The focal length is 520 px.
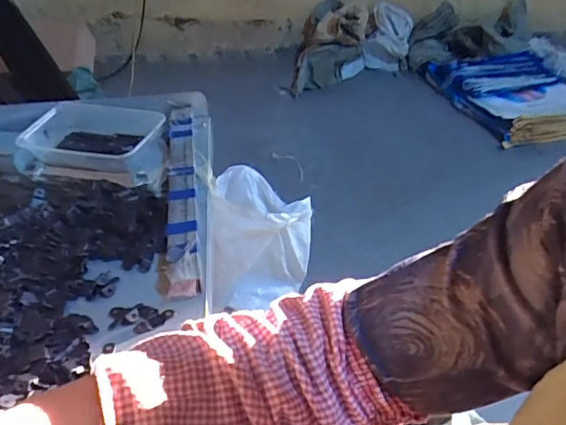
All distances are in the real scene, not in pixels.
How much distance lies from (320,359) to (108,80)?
2627 millimetres

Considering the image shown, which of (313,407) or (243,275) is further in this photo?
(243,275)

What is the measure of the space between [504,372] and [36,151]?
56.6cm

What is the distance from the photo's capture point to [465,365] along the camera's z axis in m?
0.314

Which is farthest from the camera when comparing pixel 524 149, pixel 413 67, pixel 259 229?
pixel 413 67

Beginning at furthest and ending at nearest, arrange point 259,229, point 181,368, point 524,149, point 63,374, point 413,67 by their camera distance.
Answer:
point 413,67 > point 524,149 > point 259,229 > point 63,374 > point 181,368

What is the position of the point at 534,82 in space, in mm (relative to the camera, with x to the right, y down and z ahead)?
(1218, -630, 2497)

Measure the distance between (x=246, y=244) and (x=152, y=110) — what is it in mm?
648

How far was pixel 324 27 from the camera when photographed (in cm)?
268.6

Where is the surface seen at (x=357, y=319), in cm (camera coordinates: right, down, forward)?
(5.2, 7.4, 35.7)

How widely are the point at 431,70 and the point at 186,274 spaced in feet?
7.946

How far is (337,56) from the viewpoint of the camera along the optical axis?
263.4 centimetres

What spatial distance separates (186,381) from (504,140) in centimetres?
214.6

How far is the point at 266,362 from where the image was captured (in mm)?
340

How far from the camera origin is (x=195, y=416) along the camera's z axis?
32.0 centimetres

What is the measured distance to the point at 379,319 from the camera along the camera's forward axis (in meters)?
0.342

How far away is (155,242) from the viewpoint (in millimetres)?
521

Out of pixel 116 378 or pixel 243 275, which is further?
pixel 243 275

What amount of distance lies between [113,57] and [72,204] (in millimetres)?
2319

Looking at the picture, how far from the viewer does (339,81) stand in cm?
261.7

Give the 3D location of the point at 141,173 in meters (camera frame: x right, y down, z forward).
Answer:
(-0.171, -0.047, 0.625)

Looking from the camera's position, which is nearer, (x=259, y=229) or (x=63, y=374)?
(x=63, y=374)

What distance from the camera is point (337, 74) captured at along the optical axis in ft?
8.632
